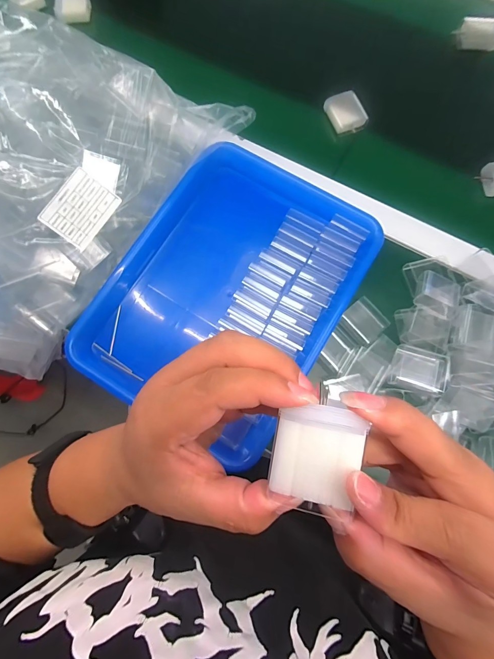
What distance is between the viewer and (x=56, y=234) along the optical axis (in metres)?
0.299

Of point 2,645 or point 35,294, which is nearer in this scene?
point 2,645

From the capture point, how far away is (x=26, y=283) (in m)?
0.327

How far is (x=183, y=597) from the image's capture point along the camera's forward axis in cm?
21.5

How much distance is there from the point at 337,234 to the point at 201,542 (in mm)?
330

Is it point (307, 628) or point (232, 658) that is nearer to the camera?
point (232, 658)

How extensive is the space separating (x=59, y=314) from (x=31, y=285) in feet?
0.152

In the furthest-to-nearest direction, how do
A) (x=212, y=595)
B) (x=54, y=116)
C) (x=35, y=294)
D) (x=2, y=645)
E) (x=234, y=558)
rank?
1. (x=35, y=294)
2. (x=54, y=116)
3. (x=234, y=558)
4. (x=212, y=595)
5. (x=2, y=645)

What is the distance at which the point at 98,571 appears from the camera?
0.728 ft

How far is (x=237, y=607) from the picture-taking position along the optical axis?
232 millimetres

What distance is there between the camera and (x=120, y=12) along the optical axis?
99.3 cm

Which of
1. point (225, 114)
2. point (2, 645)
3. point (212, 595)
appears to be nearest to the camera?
point (2, 645)

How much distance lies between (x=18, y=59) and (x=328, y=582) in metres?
0.612

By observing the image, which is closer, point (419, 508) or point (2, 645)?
point (419, 508)

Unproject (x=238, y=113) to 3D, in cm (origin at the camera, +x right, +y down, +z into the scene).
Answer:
(-1.2, -27.3, 39.0)

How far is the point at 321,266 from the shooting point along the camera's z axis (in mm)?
351

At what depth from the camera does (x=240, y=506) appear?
0.512ft

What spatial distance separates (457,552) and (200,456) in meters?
0.116

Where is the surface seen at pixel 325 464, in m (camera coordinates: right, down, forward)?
(0.036, 0.062, 0.150)

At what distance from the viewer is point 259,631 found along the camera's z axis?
0.222 meters

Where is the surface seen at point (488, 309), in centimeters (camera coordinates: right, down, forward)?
(26.3, -2.3, 36.4)

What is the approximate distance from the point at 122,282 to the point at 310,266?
219 millimetres

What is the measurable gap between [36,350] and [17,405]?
73.5 cm
